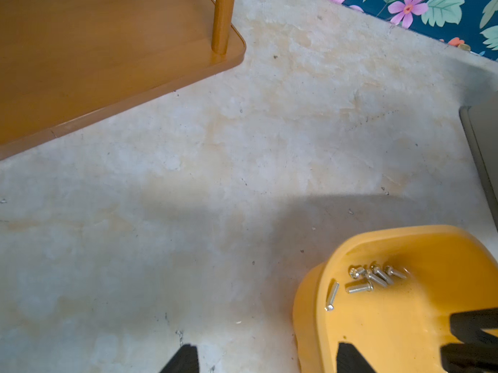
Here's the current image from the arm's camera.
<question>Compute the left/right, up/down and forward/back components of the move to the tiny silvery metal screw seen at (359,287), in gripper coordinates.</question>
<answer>Right by 7.3 cm; down by 6.1 cm; forward by 10.1 cm.</answer>
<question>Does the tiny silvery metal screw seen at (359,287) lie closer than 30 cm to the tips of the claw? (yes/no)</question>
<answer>Yes.</answer>
